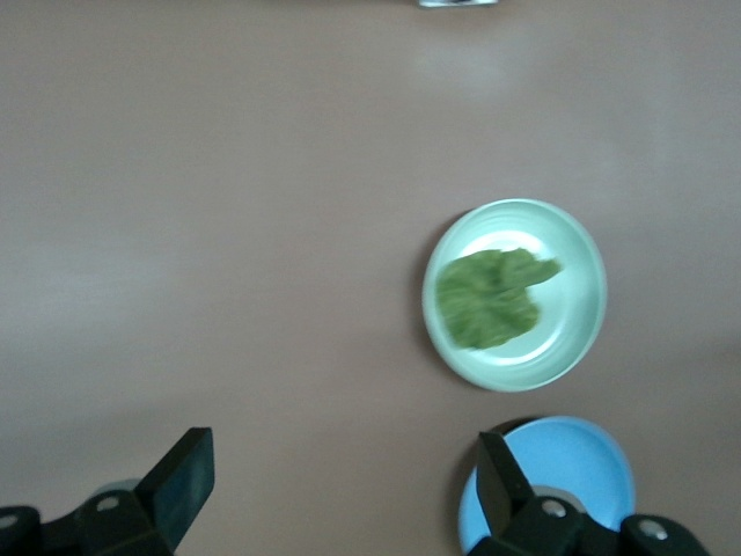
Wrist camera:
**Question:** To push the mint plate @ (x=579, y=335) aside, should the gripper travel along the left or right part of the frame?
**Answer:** right

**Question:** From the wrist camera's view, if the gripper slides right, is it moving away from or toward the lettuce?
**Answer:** toward

